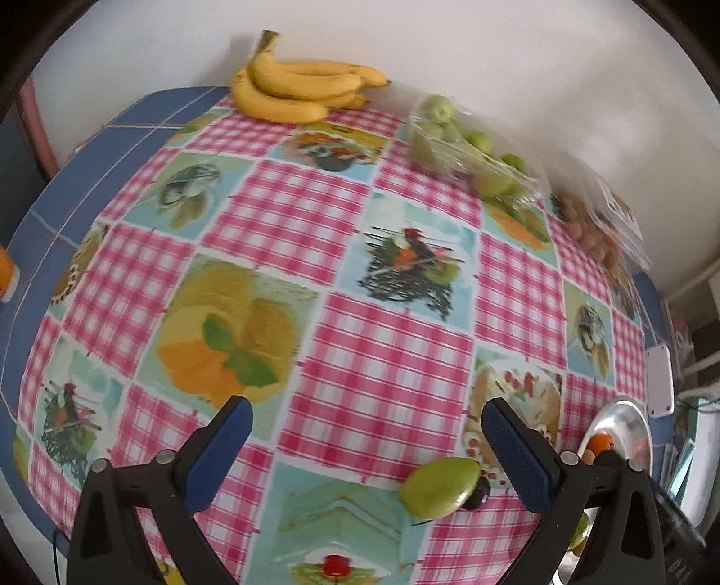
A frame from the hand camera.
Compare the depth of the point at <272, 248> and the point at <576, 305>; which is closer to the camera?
It looks like the point at <272, 248> is nearer.
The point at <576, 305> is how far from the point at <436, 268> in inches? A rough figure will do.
Roughly 8 inches in a straight line.
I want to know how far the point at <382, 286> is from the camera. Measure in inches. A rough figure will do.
Roughly 9 inches.
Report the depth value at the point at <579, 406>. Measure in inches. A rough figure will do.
Approximately 9 inches.
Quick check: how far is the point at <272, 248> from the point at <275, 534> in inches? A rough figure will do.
Somewhere around 9 inches.
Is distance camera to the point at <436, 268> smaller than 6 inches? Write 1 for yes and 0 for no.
0
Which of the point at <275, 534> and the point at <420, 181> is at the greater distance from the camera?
The point at <420, 181> sits farther back.
